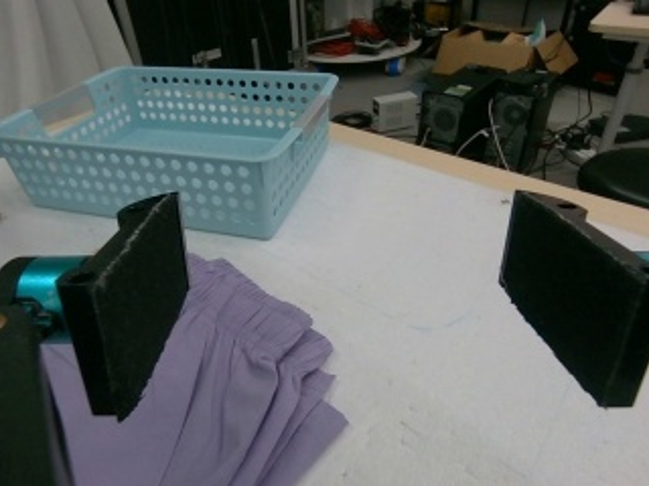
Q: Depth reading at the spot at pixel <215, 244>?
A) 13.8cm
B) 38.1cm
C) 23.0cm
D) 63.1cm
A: B
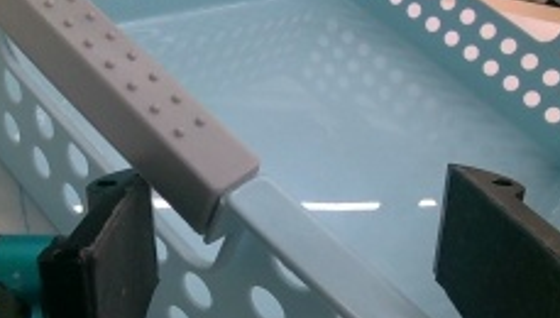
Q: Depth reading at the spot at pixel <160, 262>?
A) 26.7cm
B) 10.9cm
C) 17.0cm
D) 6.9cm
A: B
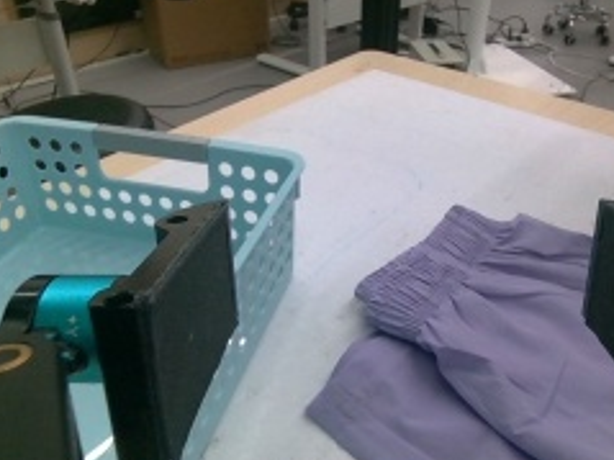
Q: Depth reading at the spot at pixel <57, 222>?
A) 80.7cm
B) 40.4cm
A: B
